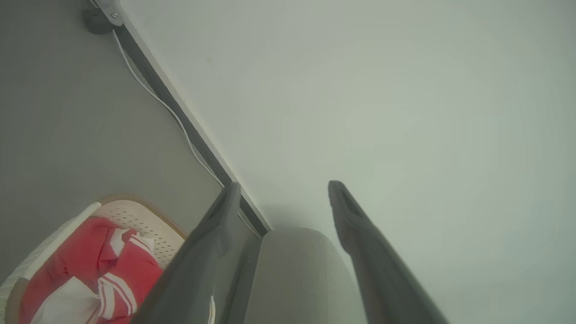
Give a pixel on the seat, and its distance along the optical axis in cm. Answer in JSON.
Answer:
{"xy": [297, 270], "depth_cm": 63.7}

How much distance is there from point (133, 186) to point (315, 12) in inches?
23.28

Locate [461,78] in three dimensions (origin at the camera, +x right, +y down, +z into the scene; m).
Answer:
(0.419, -0.234, 0.523)

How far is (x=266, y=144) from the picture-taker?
719 millimetres

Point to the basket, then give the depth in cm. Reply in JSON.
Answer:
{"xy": [135, 211], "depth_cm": 37.6}

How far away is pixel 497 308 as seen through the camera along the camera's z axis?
3.608 ft

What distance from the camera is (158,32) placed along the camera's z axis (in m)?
0.558

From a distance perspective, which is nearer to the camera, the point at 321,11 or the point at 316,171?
the point at 321,11

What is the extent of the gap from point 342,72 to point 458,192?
1.831 ft

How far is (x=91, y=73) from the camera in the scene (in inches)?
19.01

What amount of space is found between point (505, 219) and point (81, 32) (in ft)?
4.541

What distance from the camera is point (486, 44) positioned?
474 mm

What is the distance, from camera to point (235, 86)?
619mm

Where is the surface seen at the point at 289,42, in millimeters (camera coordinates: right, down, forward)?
(-3, -324, 536)

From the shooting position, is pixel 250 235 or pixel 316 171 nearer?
pixel 316 171

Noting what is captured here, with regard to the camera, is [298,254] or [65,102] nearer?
[65,102]

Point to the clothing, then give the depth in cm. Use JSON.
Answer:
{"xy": [90, 265], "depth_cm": 32.5}

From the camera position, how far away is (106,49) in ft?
1.739

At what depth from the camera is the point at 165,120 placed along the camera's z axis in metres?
0.656

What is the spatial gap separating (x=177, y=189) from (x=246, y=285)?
360mm
